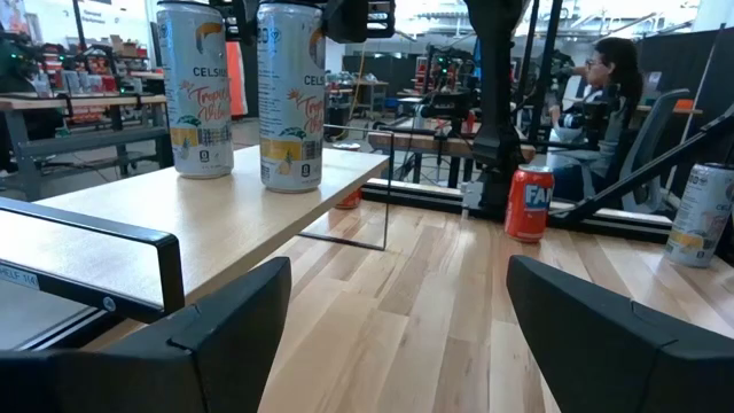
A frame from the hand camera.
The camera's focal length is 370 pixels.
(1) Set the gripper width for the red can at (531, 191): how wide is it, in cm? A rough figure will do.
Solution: roughly 7 cm
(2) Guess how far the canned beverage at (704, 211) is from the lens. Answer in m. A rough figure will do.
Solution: roughly 0.53 m
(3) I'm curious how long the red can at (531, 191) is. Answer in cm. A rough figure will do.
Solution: roughly 13 cm
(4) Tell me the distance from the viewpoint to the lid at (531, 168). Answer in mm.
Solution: roughly 636 mm
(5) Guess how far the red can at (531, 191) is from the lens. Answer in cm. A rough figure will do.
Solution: roughly 61 cm
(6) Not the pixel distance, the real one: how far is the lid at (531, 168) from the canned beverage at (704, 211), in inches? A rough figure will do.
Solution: roughly 10 in
